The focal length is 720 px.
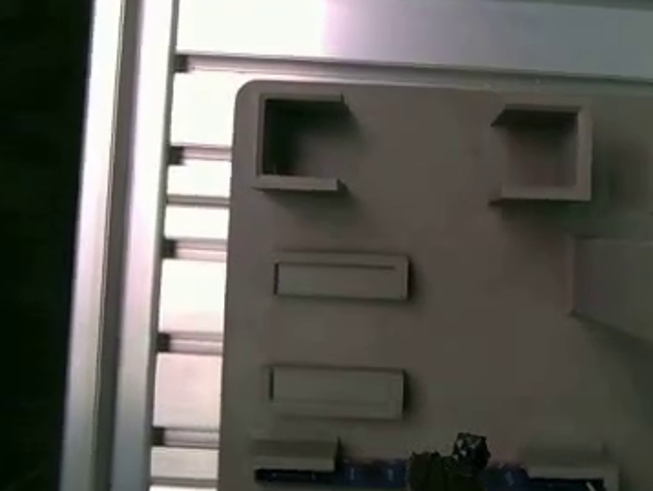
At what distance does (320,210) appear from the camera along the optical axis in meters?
0.303

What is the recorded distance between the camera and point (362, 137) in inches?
11.84

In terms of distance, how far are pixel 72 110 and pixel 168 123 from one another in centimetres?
90.8

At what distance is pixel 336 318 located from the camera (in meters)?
0.303

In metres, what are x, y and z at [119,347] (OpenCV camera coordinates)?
(-0.087, 0.043, 0.320)

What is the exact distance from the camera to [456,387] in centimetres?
30.0

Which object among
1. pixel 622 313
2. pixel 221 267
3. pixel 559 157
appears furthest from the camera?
pixel 221 267

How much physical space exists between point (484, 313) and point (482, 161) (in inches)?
2.48

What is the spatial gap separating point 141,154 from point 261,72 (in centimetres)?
6.2

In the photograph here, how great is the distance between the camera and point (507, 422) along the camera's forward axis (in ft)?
0.979

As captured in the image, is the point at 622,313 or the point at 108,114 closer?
the point at 622,313

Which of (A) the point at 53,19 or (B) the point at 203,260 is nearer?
(B) the point at 203,260

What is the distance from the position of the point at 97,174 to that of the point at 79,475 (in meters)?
0.127

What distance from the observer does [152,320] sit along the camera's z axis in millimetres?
317

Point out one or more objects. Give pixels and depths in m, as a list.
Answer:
- grey holder block (436, 303): 0.299 m

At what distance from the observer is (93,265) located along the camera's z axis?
317mm

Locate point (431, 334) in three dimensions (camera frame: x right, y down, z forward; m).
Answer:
(0.044, 0.037, 0.300)

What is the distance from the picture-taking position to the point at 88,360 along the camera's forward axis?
0.318 meters
